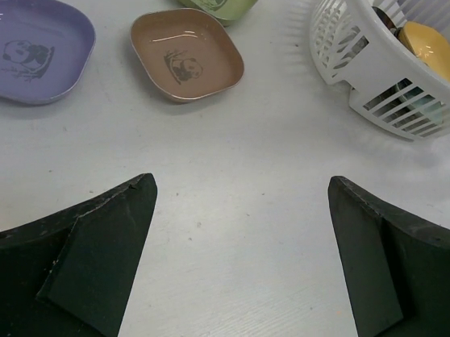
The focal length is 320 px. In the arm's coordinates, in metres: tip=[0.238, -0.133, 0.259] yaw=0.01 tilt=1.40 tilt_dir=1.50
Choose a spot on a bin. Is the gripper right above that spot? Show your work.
Bin: at (355, 63)
Spot straight below the gripper: (154, 258)
Gap right in the picture ~ 0.243 m
Gap up in the picture ~ 0.291 m
Picture right, in the arm's axes = (cos(yaw), sin(yaw)) = (cos(0.01), sin(0.01)) = (1.000, 0.010)
Picture up, in the arm's axes = (-sin(yaw), cos(yaw)) = (-0.010, 1.000)
Move = gap right * picture right + gap up * picture up = 0.243 * (1.000, 0.010) + 0.291 * (-0.010, 1.000) = (0.240, 0.293) m
New position = tip + move = (0.238, -0.133) + (0.240, 0.293) = (0.478, 0.160) m
Length of the move = sqrt(0.240**2 + 0.293**2) = 0.379 m
Lined up (within 0.02 m)? 0.379 >= 0.02, so no
